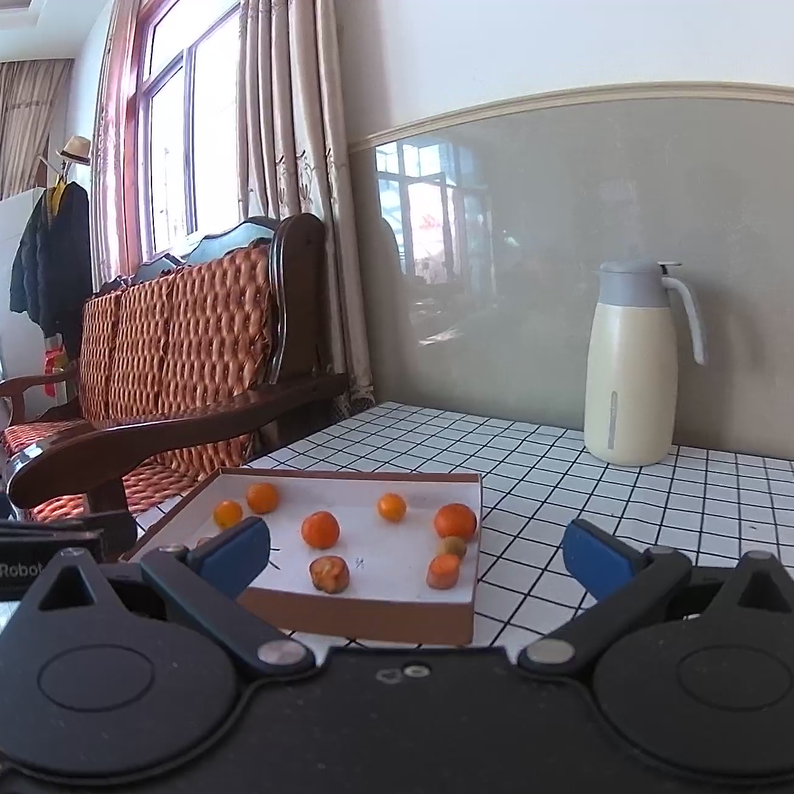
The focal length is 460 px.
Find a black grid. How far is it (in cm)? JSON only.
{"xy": [681, 513], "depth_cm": 45.6}
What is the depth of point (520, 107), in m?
0.641
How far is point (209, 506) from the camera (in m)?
0.507
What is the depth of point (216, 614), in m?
0.063
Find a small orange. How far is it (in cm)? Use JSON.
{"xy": [322, 530], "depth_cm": 44.6}
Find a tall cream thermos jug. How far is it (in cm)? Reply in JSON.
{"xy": [630, 389], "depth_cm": 55.0}
